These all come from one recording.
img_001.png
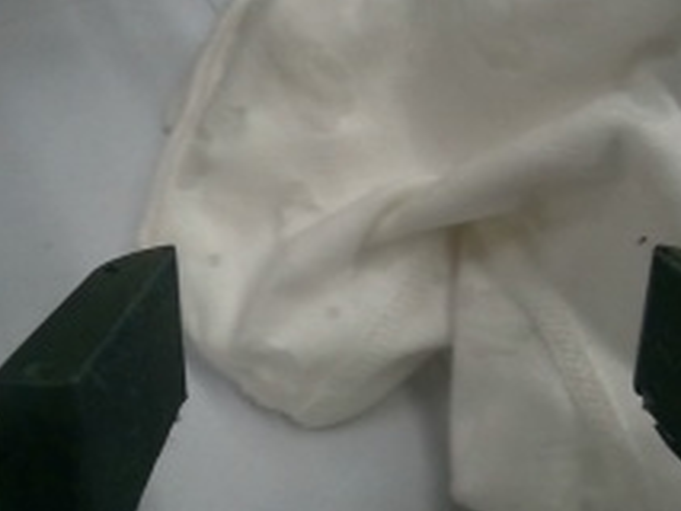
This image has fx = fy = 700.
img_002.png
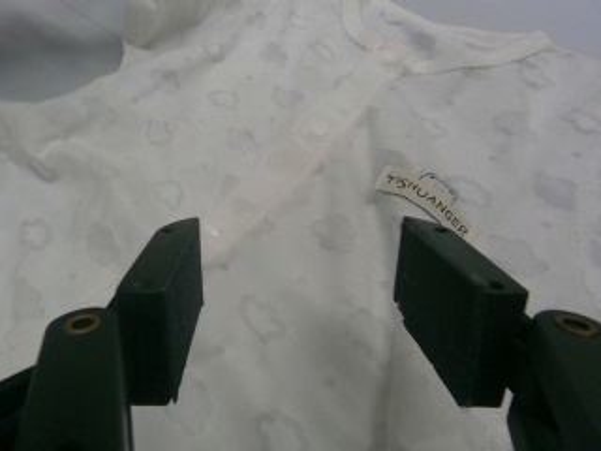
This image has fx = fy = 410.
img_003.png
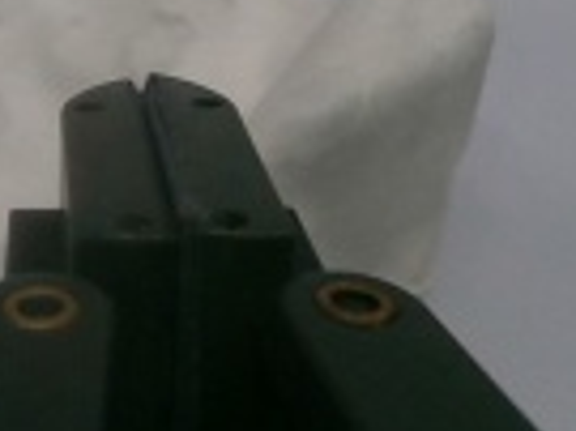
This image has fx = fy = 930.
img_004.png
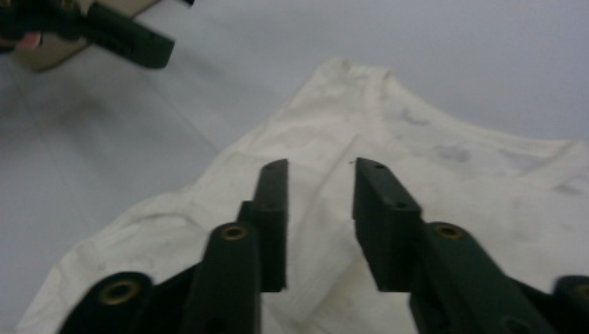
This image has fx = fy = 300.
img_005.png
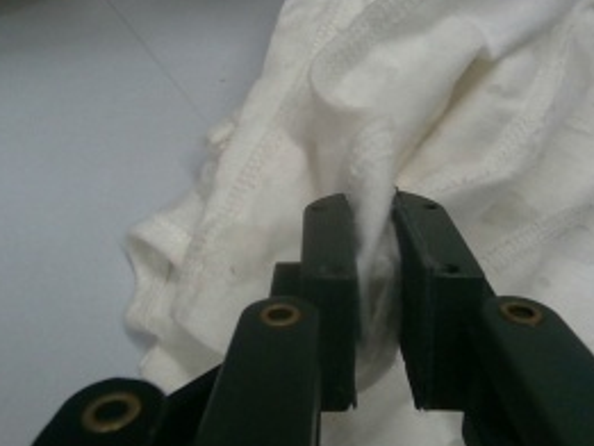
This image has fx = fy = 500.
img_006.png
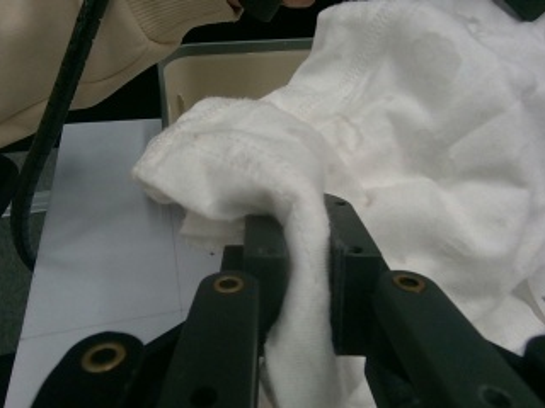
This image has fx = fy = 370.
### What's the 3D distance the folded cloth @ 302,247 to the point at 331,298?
1.3 cm

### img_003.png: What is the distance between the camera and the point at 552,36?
20.1 cm

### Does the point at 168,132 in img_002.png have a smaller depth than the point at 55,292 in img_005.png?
no

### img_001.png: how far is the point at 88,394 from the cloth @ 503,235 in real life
9.3 cm

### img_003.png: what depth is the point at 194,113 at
11.5 cm

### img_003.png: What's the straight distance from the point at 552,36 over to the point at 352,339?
14.3 cm

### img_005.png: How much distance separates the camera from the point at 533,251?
14.3 cm

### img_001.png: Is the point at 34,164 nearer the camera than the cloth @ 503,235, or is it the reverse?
the cloth @ 503,235

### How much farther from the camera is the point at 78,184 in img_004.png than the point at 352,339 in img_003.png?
13.5 cm

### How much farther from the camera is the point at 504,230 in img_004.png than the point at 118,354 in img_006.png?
8.7 cm

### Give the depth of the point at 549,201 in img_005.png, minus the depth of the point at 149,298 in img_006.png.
-11.3 cm

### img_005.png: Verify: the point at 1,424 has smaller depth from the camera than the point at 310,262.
no

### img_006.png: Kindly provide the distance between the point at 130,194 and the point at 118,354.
30.4 cm

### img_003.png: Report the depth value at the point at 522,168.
18.6 cm

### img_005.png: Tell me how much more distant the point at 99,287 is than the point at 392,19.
4.0 cm

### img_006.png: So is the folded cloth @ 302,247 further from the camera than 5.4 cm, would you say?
yes

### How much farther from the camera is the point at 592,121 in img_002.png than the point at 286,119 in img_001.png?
4.8 cm

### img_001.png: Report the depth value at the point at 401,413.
16.1 cm

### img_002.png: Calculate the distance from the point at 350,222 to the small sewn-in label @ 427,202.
3.2 cm

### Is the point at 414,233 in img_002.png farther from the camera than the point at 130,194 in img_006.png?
no

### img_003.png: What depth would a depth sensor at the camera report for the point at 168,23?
18.7 cm

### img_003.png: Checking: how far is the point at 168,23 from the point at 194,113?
7.8 cm

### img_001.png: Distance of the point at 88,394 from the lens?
6.8 cm

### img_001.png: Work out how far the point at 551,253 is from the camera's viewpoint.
13.1 cm

